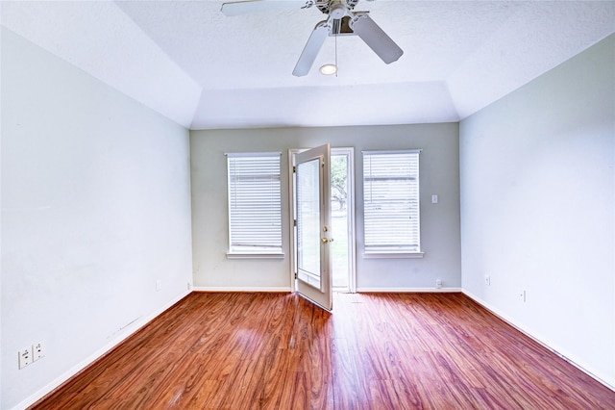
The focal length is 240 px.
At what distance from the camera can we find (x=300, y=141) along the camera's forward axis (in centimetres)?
348

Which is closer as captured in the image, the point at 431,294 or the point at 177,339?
the point at 177,339

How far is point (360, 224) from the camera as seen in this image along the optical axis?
3.42 m

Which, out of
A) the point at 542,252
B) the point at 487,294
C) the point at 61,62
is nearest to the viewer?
the point at 61,62

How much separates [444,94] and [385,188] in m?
1.33

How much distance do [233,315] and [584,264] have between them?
3.21 meters

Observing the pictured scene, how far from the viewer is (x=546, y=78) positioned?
2115 mm

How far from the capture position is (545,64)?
205 cm

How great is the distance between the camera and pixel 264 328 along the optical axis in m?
2.50

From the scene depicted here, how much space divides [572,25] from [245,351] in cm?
353

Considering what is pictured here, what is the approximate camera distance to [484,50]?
224 cm

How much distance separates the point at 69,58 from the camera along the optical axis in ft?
5.97

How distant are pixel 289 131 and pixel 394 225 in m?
2.00

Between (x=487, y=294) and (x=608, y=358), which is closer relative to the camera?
(x=608, y=358)

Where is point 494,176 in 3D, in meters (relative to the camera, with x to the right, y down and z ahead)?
(2.10, -0.32, 2.74)

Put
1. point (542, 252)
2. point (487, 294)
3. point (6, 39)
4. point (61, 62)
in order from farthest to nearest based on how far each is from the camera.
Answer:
1. point (487, 294)
2. point (542, 252)
3. point (61, 62)
4. point (6, 39)

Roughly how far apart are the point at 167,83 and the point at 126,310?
7.62ft

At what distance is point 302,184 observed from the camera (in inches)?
130

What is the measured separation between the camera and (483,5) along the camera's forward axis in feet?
5.78

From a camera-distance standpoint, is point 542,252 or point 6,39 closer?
point 6,39

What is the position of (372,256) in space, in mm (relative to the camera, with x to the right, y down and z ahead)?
(905, 717, 3395)

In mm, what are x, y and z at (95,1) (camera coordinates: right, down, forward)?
(-1409, -1352, 1618)

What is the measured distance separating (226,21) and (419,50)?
171 cm
